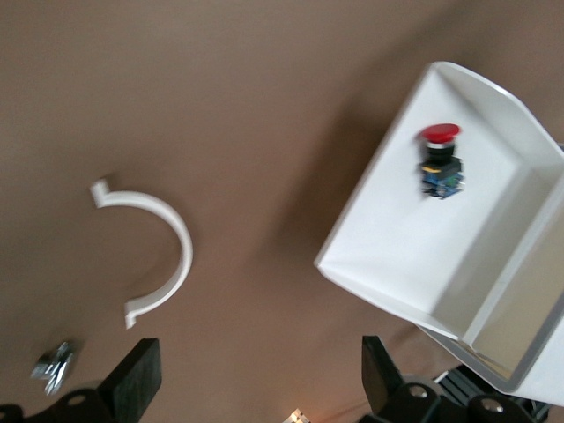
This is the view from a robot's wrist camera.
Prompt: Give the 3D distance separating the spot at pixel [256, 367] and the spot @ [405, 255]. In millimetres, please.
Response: 328 mm.

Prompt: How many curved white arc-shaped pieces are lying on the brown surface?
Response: There is one curved white piece on the brown surface.

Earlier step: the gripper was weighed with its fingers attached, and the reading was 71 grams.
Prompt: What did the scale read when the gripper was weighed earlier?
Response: The reading was 71 grams.

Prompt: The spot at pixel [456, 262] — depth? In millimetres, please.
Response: 461 mm.

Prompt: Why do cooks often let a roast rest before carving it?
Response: Resting helps the meat hold on to its juices when it is cut.

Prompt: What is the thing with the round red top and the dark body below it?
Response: It looks like a push button switch, much like an emergency stop button.

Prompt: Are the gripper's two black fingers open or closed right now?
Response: They are open, with a wide gap between them.

